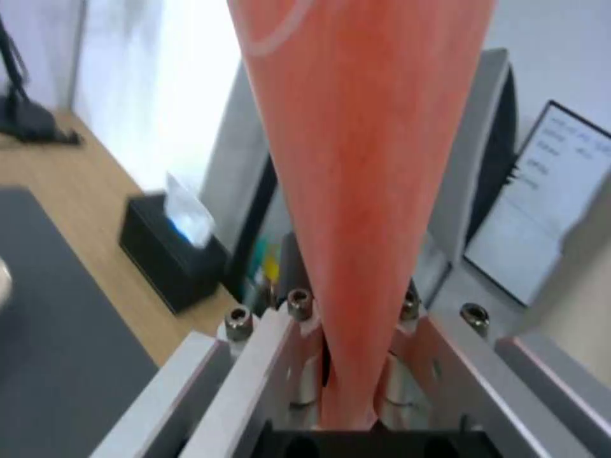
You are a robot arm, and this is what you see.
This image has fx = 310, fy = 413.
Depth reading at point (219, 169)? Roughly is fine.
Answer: roughly 0.8 m
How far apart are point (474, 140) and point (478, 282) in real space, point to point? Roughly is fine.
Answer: roughly 1.4 m
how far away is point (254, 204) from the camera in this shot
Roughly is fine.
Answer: roughly 0.9 m
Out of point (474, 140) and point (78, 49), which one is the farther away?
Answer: point (474, 140)
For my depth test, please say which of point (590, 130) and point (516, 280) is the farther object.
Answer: point (516, 280)
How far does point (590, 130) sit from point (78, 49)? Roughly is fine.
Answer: roughly 2.5 m
